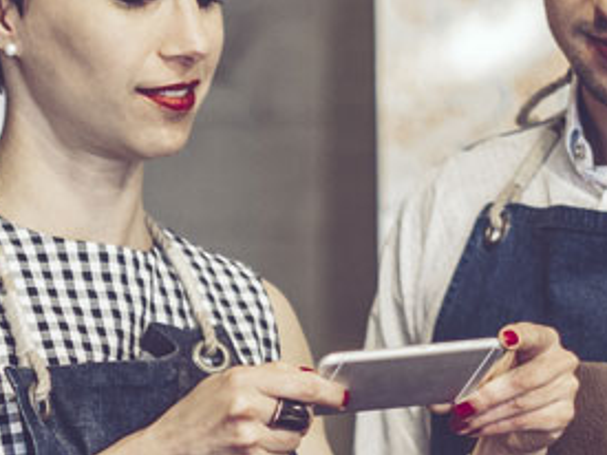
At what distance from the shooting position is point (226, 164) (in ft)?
13.2

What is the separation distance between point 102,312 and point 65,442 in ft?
0.48

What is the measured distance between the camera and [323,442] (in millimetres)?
2107

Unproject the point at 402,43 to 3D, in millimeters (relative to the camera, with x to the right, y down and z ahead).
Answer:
(145, -273, 3282)

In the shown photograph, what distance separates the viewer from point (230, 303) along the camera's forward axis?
207cm

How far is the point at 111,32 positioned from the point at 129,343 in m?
0.28

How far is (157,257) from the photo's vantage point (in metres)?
2.04

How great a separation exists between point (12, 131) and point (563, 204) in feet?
2.22

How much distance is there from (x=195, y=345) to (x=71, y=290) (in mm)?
131

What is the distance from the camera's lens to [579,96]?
7.77 ft

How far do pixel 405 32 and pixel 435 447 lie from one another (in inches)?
42.4

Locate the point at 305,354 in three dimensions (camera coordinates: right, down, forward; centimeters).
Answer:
(0, 13, 220)

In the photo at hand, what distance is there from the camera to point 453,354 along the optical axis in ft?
5.36

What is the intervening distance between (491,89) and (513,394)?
1.48m

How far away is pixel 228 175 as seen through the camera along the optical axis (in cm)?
401

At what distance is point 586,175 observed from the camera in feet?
7.68

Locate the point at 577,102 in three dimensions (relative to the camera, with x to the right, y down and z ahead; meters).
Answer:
(0.29, -0.13, 2.37)

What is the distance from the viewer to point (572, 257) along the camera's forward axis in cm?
230
